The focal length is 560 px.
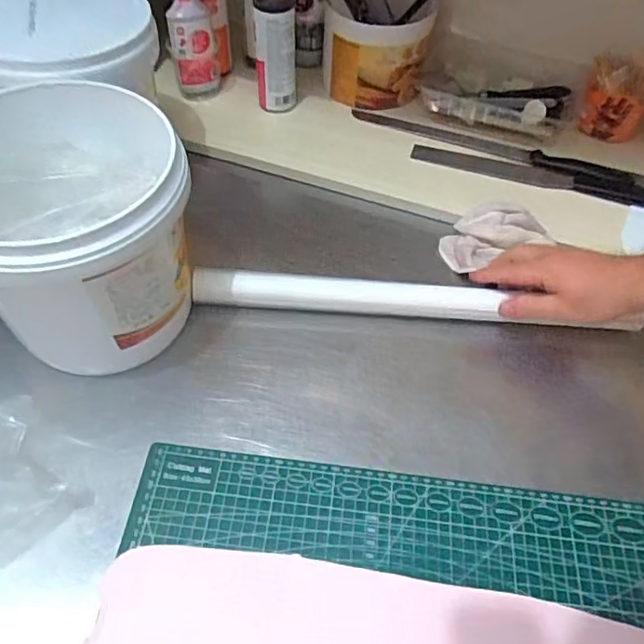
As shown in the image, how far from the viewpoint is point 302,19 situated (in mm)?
794

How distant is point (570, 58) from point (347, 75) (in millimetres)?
322

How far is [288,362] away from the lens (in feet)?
1.827

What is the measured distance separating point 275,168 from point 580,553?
0.535 metres

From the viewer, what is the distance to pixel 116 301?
46.0cm

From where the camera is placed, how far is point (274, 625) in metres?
0.419

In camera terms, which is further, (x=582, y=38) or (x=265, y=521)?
(x=582, y=38)

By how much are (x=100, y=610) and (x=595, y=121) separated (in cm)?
80.4

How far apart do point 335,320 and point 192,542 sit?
0.261m

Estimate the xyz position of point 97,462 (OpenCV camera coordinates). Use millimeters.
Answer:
(-198, 123, 492)

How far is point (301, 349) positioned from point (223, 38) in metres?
0.471

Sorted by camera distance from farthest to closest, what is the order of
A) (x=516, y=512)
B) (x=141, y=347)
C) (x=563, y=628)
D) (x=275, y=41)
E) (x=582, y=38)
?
(x=582, y=38) > (x=275, y=41) > (x=141, y=347) > (x=516, y=512) > (x=563, y=628)

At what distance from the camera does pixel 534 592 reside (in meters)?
0.436

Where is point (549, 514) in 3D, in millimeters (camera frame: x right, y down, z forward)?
(191, 162, 473)

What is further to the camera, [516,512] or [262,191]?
[262,191]

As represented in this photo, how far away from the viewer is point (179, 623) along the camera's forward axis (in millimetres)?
414

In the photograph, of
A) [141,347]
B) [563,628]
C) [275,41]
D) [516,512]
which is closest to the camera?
[563,628]

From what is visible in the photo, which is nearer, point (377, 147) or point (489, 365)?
point (489, 365)

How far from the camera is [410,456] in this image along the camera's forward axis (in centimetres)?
50.6

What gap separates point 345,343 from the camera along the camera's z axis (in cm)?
58.6

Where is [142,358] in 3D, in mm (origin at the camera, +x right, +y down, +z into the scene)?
(-171, 35, 535)

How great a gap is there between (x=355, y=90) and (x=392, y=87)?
0.164 feet

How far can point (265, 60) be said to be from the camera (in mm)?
717
